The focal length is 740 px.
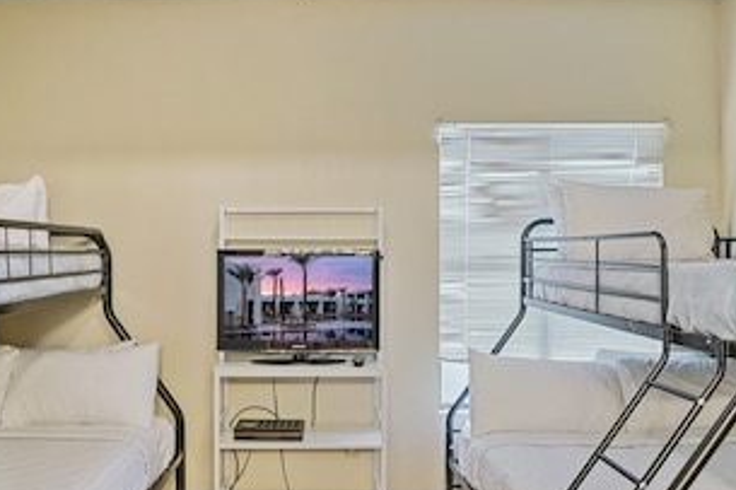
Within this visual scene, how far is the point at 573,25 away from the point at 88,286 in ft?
8.27

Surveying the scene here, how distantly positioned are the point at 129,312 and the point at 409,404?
139 centimetres

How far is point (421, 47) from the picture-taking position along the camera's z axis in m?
3.53

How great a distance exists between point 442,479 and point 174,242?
169 centimetres

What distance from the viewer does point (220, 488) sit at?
3.14 metres

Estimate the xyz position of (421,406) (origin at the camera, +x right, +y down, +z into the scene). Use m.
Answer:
(0.24, 0.77, 3.54)

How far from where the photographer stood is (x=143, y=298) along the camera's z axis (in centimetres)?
345

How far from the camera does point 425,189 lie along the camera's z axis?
354cm

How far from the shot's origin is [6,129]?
11.2 ft

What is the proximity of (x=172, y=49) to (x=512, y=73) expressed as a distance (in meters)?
1.61

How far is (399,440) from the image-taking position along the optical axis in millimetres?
3536

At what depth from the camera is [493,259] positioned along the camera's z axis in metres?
3.61

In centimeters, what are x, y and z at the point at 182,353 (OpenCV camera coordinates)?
(-88, 51, 345)

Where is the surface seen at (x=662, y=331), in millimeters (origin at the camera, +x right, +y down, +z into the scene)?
(770, 230, 2022)

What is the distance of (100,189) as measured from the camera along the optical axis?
11.3 ft

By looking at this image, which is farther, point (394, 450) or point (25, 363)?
point (394, 450)

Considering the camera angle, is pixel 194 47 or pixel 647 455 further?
pixel 194 47

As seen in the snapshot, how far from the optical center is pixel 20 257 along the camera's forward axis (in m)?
2.39

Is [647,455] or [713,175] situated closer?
[647,455]

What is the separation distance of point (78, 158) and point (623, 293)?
2489 millimetres

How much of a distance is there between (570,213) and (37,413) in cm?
230
